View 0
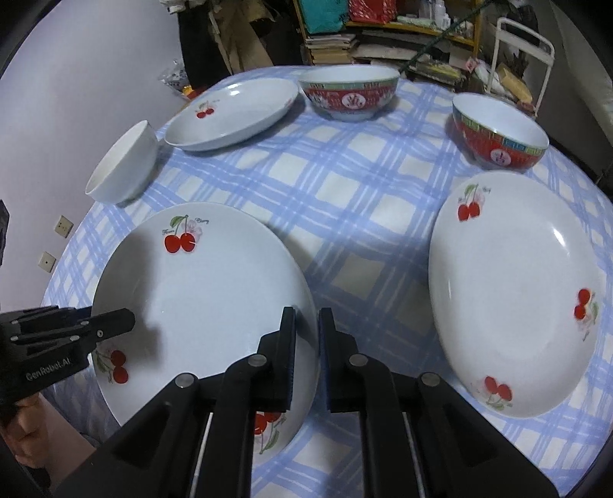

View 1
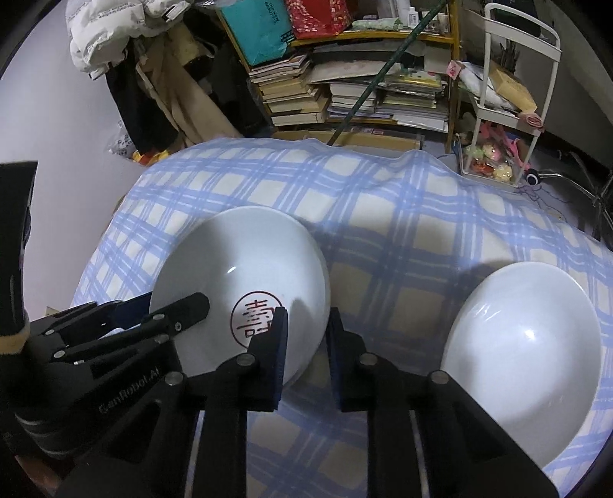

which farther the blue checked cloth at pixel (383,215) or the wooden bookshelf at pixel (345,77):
the wooden bookshelf
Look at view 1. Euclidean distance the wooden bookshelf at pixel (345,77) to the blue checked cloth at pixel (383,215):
67.3 centimeters
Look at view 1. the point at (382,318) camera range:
13.5 centimeters
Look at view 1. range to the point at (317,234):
17.1 centimeters
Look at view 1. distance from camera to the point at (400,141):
70.9 centimeters
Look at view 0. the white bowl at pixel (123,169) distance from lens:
20.7 centimeters
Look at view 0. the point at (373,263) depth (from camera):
15.9 centimeters
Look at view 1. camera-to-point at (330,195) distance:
18.8 centimeters
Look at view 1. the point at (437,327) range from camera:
12.1 centimeters
